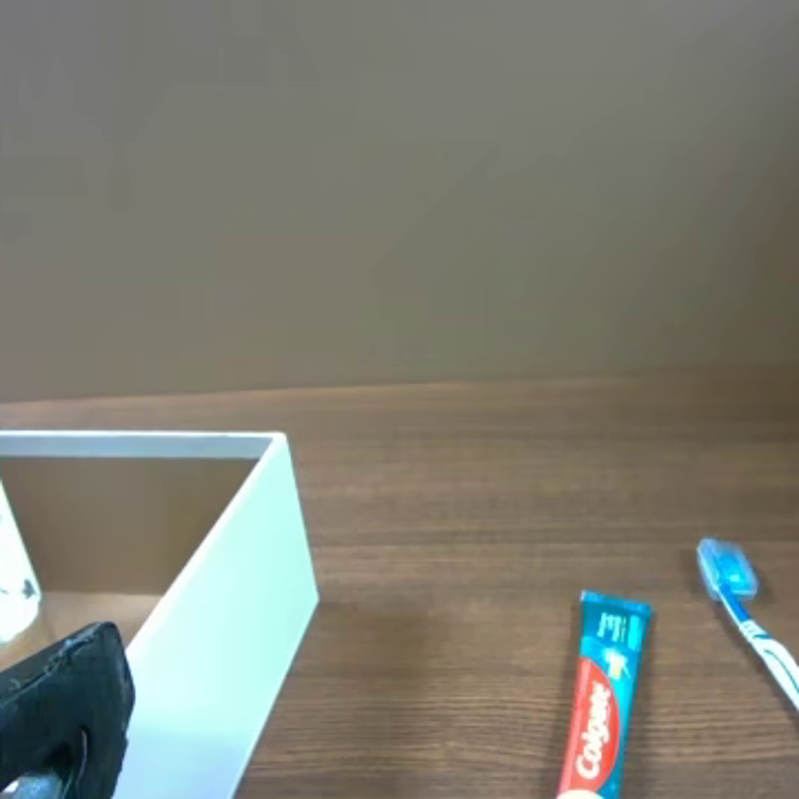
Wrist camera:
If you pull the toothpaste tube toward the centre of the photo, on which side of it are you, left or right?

Left

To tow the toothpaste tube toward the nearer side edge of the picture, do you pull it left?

No

